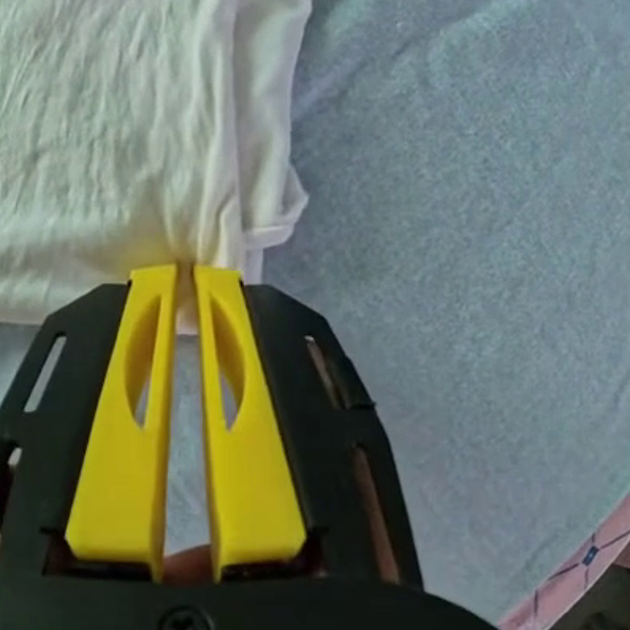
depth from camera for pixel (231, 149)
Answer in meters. around 0.163 meters
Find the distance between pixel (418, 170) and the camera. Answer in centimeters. around 20.7 centimeters
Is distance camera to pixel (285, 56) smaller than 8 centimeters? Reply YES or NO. NO
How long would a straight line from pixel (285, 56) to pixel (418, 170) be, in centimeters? around 8.1 centimeters
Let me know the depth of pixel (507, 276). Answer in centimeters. around 21.9 centimeters
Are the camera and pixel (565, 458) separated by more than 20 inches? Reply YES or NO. NO
